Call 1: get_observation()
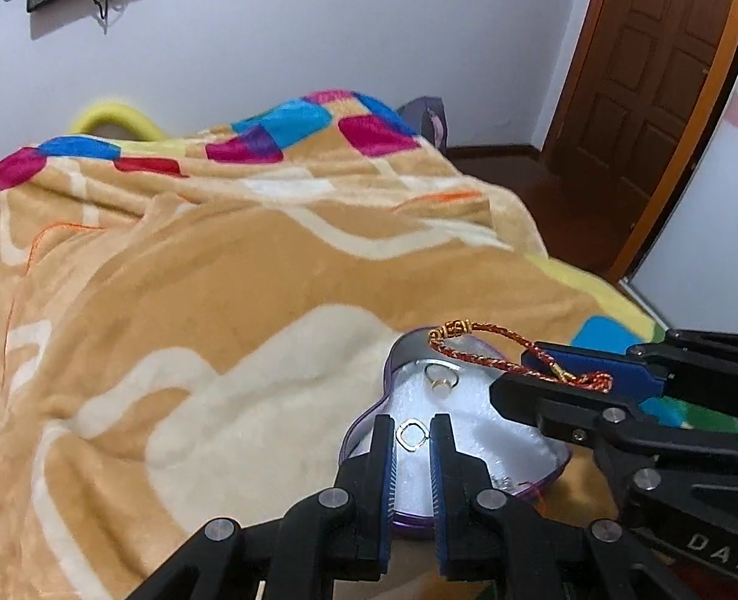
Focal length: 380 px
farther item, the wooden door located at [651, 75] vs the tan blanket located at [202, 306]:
the wooden door
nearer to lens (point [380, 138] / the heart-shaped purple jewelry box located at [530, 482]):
the heart-shaped purple jewelry box located at [530, 482]
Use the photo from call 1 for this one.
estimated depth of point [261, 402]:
7.3 in
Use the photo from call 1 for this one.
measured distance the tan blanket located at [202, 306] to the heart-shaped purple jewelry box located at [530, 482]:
7.6 in
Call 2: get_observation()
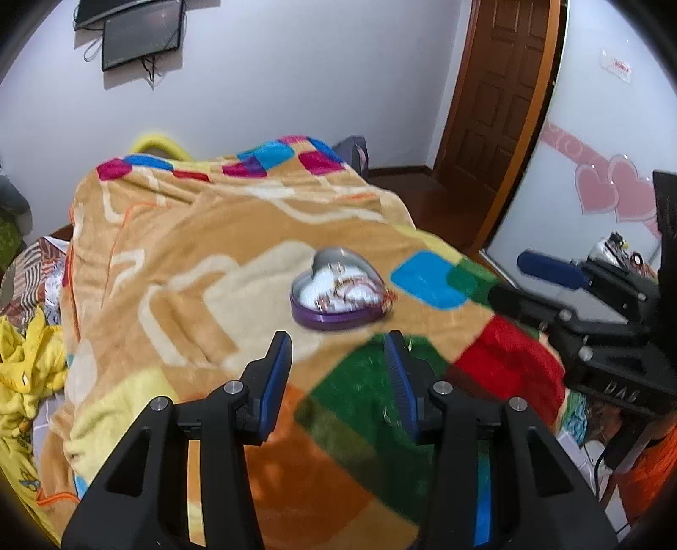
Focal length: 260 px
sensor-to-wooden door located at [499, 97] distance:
48.9 in
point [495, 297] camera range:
5.0 in
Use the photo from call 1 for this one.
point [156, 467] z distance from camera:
5.9 in
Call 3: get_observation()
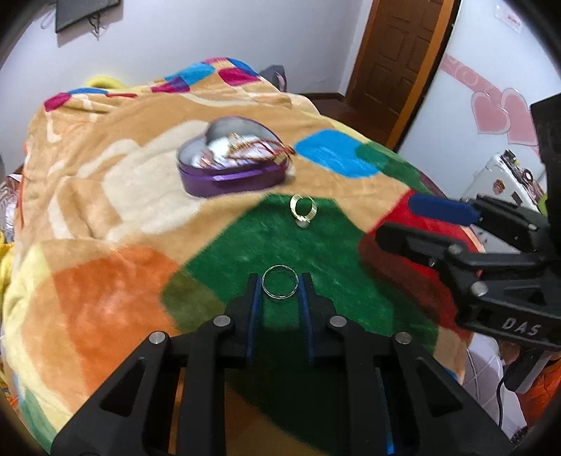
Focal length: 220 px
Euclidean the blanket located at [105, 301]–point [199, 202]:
4.0 in
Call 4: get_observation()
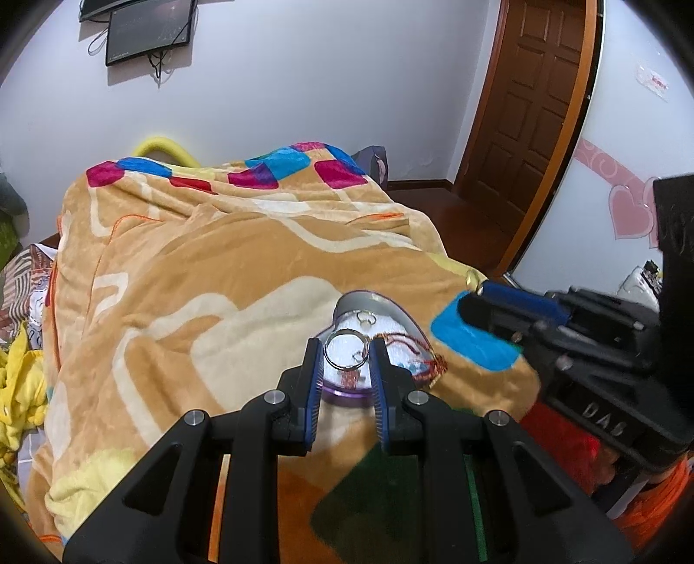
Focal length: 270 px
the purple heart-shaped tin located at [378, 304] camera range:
9.6 in
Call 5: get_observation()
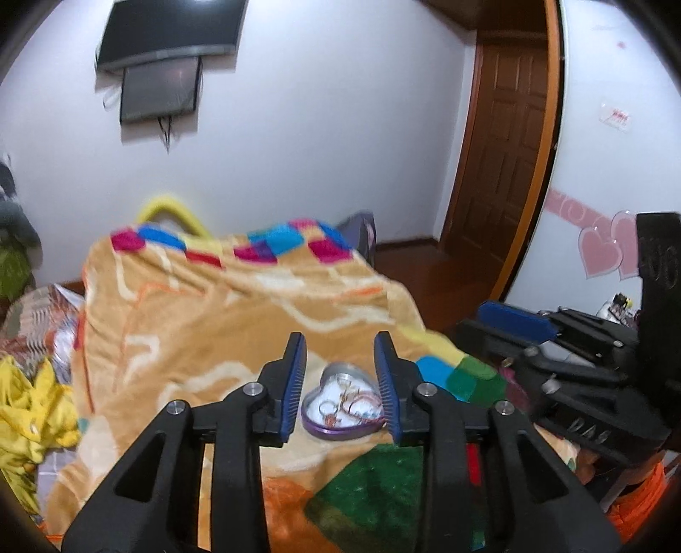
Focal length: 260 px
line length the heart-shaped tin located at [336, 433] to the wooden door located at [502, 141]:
79.6 in
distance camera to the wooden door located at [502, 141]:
57.0 in
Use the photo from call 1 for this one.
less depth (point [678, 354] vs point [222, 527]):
point [222, 527]
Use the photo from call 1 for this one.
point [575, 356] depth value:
5.0 in
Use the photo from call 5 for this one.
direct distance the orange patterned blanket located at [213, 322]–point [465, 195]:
81.0 in
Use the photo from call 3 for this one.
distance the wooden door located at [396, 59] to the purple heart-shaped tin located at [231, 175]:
76.2 in
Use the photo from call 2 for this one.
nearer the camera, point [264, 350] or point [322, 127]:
point [264, 350]
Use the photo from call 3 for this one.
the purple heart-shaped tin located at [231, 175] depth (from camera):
6.7 in
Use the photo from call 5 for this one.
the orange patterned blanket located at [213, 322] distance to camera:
14.0 in
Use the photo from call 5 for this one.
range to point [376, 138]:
59.4 in
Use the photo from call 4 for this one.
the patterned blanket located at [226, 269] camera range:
9.9 in
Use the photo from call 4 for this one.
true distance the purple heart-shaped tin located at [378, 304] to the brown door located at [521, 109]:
74.9 in
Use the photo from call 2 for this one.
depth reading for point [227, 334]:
9.5 in
